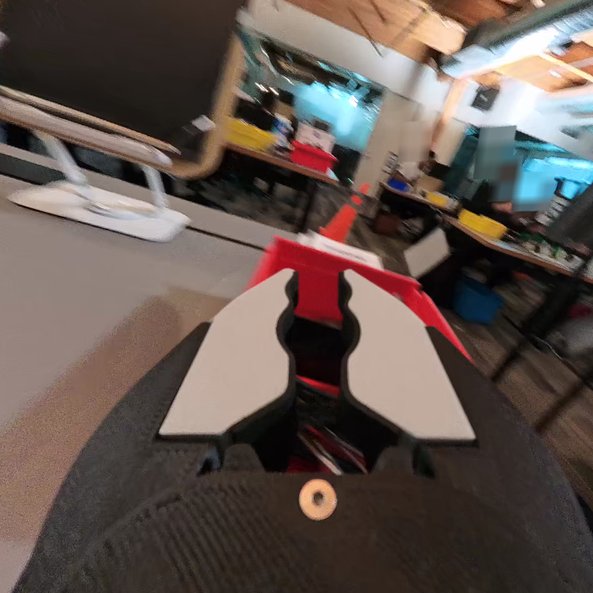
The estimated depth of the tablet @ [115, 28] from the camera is 42.9 cm.
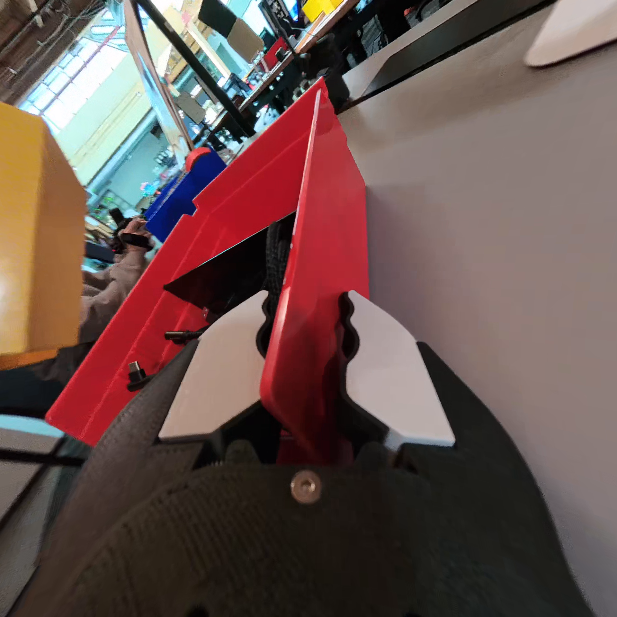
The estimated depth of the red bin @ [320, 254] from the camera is 12.8 cm.
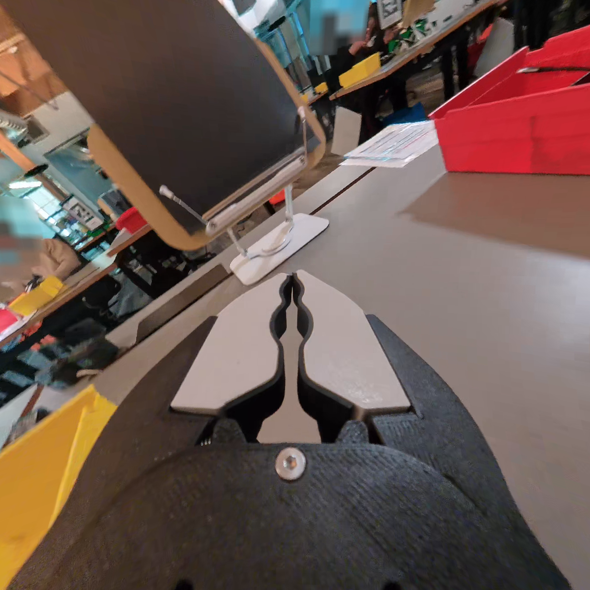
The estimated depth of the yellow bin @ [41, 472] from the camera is 28.0 cm.
